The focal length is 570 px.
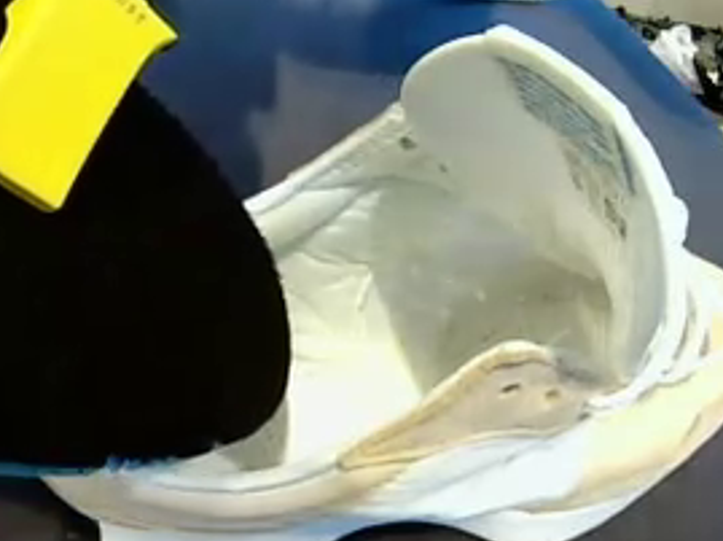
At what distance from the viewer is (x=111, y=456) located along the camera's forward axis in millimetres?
71

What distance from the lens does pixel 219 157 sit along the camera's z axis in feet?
0.985

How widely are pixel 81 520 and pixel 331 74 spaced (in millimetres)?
299

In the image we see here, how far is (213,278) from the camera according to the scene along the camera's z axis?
0.100 m

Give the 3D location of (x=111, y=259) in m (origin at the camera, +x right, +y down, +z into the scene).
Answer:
(-0.039, -0.003, 0.084)

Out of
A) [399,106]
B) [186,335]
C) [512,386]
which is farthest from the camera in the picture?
[399,106]

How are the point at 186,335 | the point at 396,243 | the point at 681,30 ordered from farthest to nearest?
1. the point at 681,30
2. the point at 396,243
3. the point at 186,335

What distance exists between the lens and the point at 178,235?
96mm

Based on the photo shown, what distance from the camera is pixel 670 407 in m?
0.177

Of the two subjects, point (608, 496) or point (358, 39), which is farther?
point (358, 39)

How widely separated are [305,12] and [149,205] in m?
0.376

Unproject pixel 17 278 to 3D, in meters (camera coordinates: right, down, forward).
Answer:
(-0.047, -0.001, 0.068)

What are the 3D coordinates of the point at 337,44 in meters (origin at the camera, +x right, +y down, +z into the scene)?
(-0.016, -0.164, 0.387)

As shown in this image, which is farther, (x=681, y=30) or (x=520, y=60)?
(x=681, y=30)

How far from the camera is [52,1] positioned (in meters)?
0.071

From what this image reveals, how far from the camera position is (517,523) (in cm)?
18.4

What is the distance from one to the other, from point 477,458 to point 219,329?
0.232ft

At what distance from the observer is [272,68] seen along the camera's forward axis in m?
0.360

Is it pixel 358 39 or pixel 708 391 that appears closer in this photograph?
pixel 708 391

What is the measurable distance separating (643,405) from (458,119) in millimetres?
118

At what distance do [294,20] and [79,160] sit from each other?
0.369 meters

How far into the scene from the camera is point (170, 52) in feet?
1.198

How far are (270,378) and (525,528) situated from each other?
5.17 inches
